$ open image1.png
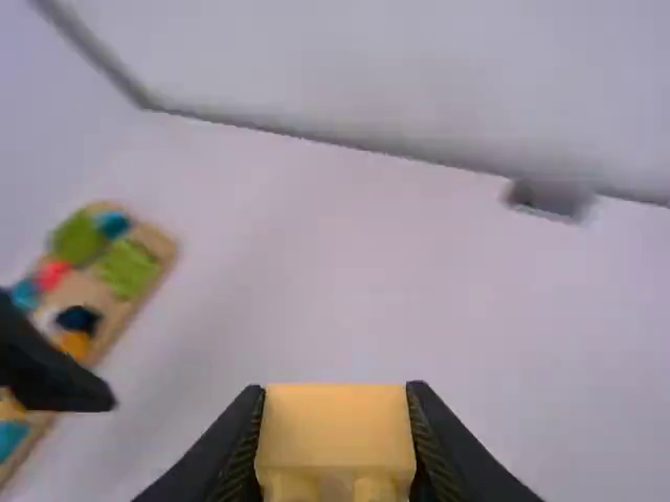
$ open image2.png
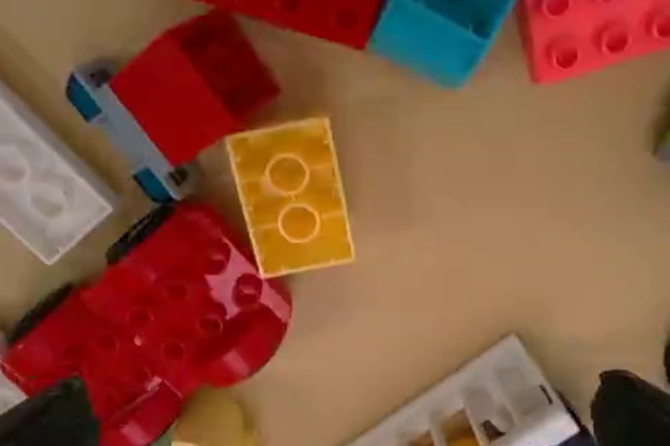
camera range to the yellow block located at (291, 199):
7.0 inches
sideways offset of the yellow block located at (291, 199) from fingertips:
left: 0.7 inches
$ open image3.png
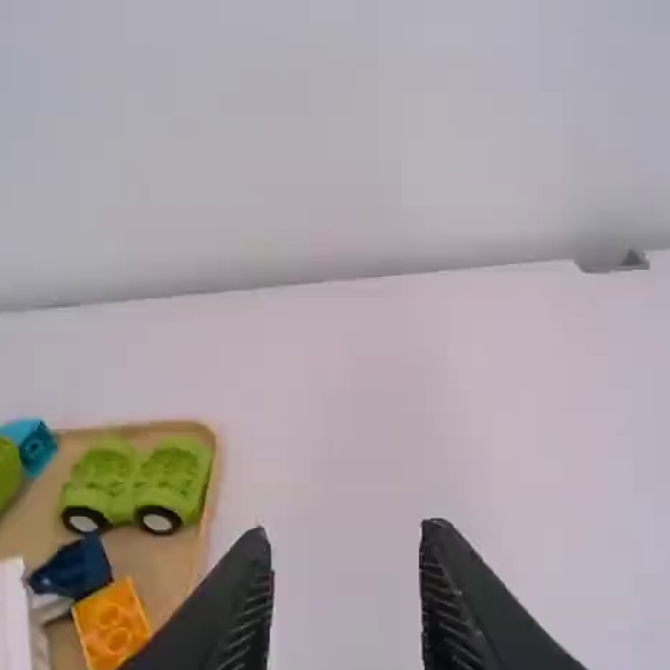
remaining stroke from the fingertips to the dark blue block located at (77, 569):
5.9 inches
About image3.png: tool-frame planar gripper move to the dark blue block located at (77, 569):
left: 5.8 inches, then down: 6.6 inches
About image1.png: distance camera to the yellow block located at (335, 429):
3.3 inches
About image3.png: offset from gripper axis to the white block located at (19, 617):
left: 6.3 inches, then down: 6.6 inches
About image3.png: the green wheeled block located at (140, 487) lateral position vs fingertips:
left: 5.2 inches
